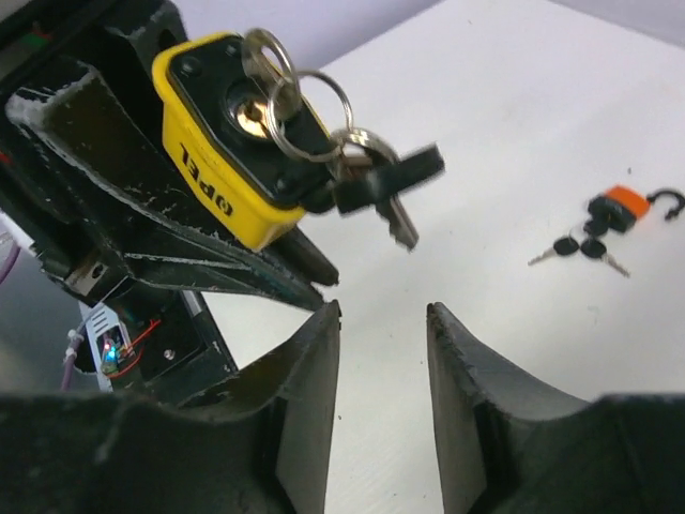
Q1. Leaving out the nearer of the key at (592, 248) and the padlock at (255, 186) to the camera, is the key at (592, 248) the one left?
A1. Yes

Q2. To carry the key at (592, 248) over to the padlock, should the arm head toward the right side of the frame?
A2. No

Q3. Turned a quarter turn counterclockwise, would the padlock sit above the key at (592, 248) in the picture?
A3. No

